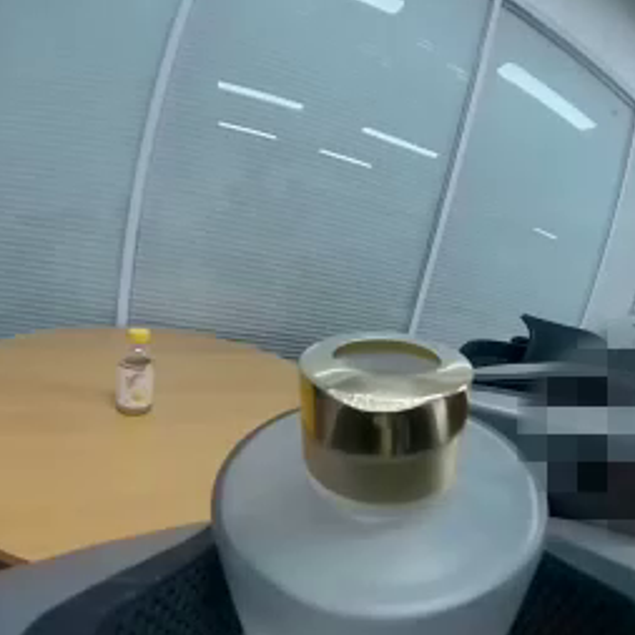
Let's figure out how wide the gold cap at [380, 400] is. approximately 1 inch
Tell me how far into the scene the gold cap at [380, 400] sits, measured from the camera. approximately 2 inches
